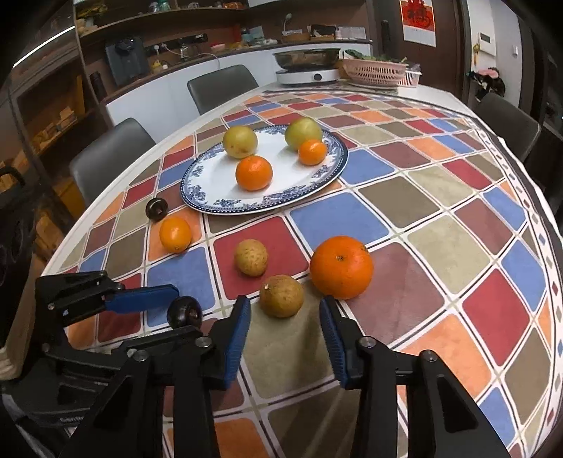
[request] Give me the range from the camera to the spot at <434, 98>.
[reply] 49.5 centimeters from the camera.
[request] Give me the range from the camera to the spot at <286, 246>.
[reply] 17.8 centimeters from the camera.
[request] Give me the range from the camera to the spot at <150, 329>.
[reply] 14.4 centimeters from the camera.
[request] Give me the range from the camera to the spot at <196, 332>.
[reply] 11.9 centimeters from the camera.
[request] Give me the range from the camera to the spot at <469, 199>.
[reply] 18.0 centimeters from the camera.
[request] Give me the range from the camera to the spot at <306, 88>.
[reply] 60.0 centimeters from the camera.
